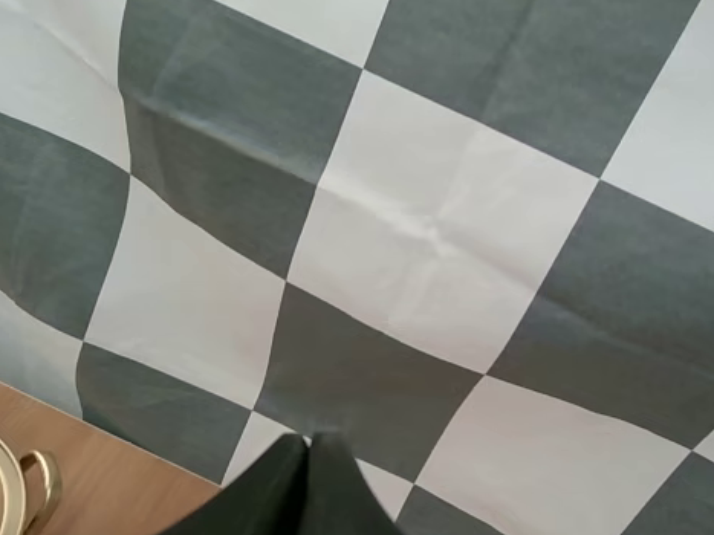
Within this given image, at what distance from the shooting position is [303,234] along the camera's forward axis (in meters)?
0.412

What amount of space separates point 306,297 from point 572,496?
0.257 metres

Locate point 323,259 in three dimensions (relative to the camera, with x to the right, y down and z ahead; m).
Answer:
(-0.023, -0.005, 0.413)

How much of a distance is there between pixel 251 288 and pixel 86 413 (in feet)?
0.756

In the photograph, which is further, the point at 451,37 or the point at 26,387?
the point at 26,387

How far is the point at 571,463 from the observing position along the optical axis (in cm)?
43.5

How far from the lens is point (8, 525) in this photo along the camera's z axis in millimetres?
388

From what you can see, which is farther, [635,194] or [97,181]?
[97,181]

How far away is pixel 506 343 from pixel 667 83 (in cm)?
18.1

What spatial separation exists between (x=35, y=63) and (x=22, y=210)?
0.395 ft

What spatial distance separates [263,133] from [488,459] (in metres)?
0.300

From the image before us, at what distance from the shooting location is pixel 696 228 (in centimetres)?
32.4

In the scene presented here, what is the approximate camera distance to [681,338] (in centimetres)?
34.7

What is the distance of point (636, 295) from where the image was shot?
0.345 m

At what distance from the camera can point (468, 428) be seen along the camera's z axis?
456 mm

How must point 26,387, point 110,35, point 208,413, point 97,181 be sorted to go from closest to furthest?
point 110,35
point 97,181
point 208,413
point 26,387

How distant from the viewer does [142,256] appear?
48.6 cm

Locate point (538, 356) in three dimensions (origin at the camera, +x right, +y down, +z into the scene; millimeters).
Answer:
(121, 60, 388)

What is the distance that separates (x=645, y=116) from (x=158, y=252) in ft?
1.186

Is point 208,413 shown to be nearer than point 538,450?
No

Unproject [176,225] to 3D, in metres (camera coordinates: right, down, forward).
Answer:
(-0.138, -0.032, 0.460)

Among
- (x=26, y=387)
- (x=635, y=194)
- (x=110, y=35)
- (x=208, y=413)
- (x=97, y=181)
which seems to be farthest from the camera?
(x=26, y=387)

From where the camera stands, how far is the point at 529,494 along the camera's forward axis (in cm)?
46.0
